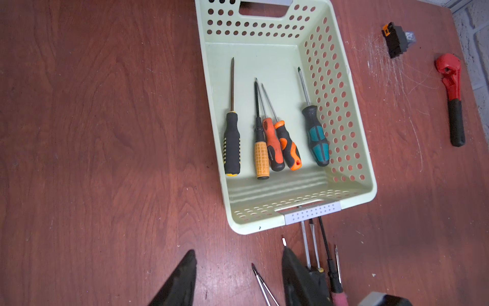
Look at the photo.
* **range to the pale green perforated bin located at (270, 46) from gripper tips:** 13.3 inches
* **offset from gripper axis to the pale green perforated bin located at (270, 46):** 2.4 inches right and 4.6 inches up
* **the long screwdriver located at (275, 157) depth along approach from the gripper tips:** 7.0 inches
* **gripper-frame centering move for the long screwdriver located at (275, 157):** 2.3 inches right and 1.3 inches down
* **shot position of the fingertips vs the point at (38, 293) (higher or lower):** higher
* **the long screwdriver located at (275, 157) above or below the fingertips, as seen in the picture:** above
